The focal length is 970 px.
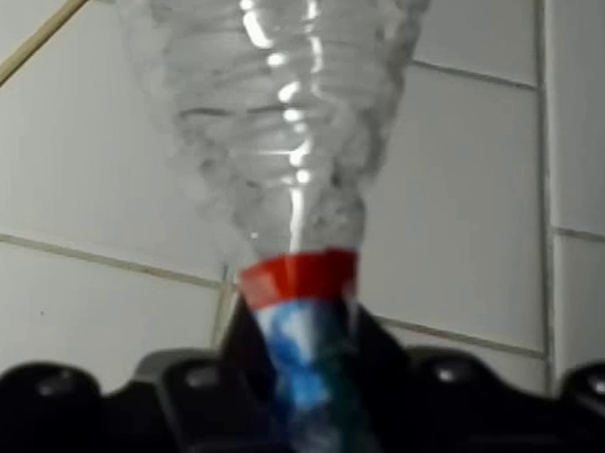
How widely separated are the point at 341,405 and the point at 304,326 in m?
0.012

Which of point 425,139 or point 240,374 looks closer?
point 240,374

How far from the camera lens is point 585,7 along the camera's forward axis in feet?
1.397

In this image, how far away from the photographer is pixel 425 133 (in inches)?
14.69

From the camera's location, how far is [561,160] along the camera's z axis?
0.379m

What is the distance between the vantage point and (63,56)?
358 mm

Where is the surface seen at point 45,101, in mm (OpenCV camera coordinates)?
(-93, -46, 345)

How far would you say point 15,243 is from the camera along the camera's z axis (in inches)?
12.29

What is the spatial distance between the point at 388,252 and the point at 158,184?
81 mm

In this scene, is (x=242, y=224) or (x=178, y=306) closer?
(x=242, y=224)

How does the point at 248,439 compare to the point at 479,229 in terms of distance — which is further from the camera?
the point at 479,229

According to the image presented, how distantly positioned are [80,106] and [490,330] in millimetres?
160

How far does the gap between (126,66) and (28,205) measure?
0.072m

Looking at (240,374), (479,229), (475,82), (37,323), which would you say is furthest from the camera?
(475,82)

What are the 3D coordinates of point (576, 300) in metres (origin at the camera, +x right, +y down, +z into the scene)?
(0.089, 0.024, 0.348)

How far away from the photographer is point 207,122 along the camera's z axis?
14.4 cm

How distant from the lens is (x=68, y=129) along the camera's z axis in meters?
0.341

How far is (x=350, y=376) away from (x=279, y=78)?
0.142ft

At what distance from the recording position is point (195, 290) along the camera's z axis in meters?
0.318

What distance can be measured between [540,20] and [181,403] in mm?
336

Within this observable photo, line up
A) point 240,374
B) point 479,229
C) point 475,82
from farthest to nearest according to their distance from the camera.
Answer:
point 475,82 → point 479,229 → point 240,374

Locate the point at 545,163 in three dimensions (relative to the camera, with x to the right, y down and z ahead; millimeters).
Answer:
(86, -23, 378)

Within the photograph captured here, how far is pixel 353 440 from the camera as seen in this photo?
12.8 centimetres
